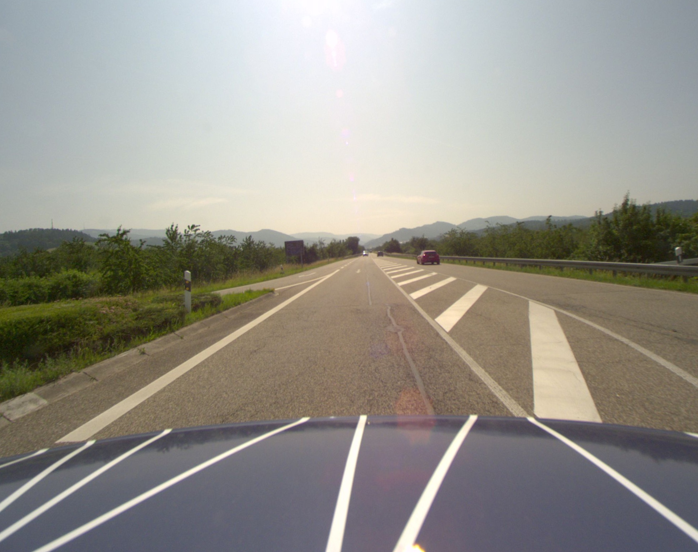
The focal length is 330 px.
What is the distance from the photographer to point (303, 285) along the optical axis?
1774 centimetres

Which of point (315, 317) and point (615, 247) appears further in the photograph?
point (615, 247)

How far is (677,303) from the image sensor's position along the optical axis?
8532 mm

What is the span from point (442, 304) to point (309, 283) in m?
10.4

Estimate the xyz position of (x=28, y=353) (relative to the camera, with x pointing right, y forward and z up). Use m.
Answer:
(-4.42, 4.82, -1.05)

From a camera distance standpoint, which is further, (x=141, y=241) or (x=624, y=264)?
(x=141, y=241)

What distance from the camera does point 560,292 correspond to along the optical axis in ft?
38.1

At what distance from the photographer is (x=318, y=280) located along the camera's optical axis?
2082cm

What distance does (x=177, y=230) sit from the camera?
3111cm

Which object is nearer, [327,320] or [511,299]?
[327,320]

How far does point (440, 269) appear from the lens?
30.7 meters

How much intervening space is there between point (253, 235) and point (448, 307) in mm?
53199

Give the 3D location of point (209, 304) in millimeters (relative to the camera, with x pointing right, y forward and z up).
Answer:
(-3583, 8690, -718)

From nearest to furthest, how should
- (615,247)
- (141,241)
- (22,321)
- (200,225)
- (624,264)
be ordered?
(22,321)
(624,264)
(615,247)
(141,241)
(200,225)

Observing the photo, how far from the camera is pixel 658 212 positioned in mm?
16676

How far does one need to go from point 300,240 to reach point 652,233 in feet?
106

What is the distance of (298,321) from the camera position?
27.4 feet

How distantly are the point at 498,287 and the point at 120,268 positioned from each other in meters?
22.8

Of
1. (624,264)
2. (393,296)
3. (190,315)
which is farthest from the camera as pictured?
(624,264)

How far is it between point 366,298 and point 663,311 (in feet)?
27.9

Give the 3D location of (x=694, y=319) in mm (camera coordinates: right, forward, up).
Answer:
(7418, 6702, -922)

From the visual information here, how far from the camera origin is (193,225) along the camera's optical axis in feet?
99.4

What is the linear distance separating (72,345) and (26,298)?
22991 millimetres
